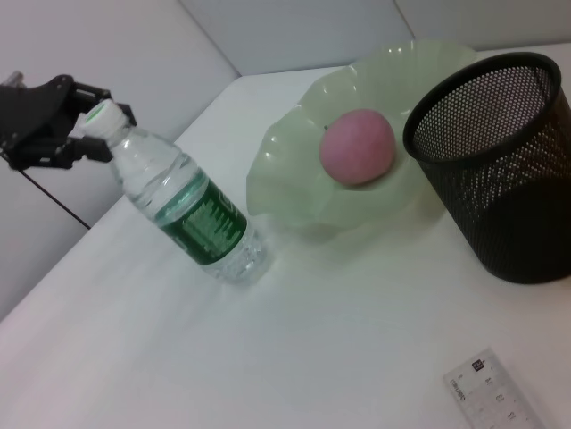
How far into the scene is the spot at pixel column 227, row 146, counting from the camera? From the viewpoint of this photo, the spot at pixel column 227, row 146 is 740 mm away.
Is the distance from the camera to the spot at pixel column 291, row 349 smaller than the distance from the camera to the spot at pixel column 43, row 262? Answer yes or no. yes
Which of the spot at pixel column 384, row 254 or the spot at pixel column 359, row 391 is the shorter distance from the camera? Looking at the spot at pixel column 384, row 254 and the spot at pixel column 359, row 391, what sits nearer the lens is the spot at pixel column 359, row 391.
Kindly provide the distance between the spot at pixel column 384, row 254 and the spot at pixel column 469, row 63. From the spot at pixel column 384, row 254 to the spot at pixel column 469, row 63 it is 167 mm.
